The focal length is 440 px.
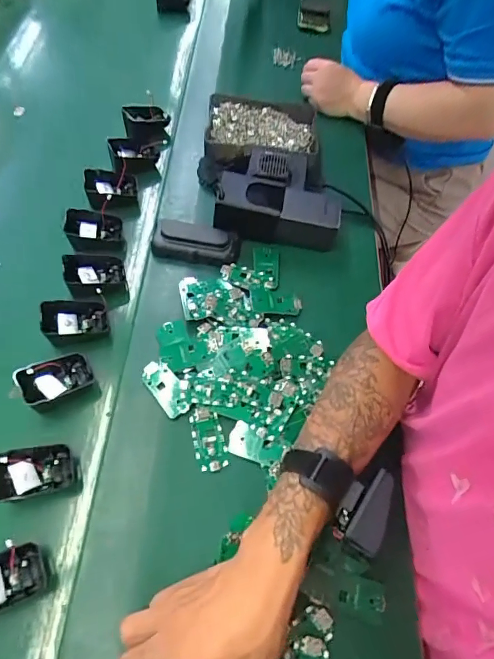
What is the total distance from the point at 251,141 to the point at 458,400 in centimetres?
48.9

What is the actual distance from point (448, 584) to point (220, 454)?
0.718 ft

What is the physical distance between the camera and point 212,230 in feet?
1.838

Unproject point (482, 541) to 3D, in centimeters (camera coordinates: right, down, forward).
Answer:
(15.4, 13.8, 29.1)

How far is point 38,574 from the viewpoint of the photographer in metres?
0.383

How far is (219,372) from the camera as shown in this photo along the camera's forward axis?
473 millimetres

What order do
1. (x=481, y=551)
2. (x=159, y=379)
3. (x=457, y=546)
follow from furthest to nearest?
(x=159, y=379), (x=457, y=546), (x=481, y=551)

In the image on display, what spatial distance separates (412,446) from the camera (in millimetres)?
392

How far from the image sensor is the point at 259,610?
0.306 meters

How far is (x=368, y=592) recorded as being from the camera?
38.8 centimetres

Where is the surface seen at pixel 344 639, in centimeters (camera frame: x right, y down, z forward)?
(9.9, 31.2, 44.7)

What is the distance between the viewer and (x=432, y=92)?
63.8 centimetres

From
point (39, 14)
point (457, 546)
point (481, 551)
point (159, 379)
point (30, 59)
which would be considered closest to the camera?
point (481, 551)

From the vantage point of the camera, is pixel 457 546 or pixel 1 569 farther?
pixel 1 569

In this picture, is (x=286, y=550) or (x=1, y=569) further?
(x=1, y=569)

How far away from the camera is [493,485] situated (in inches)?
10.75

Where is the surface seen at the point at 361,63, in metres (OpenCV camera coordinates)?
(0.188, -0.434, 0.725)

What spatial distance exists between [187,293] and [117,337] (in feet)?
0.315

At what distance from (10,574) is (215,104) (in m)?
0.628

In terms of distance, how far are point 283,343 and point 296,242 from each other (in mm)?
157

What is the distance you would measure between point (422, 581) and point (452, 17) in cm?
66.3

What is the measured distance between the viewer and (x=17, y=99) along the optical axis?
1343mm

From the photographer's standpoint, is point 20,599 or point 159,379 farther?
point 159,379
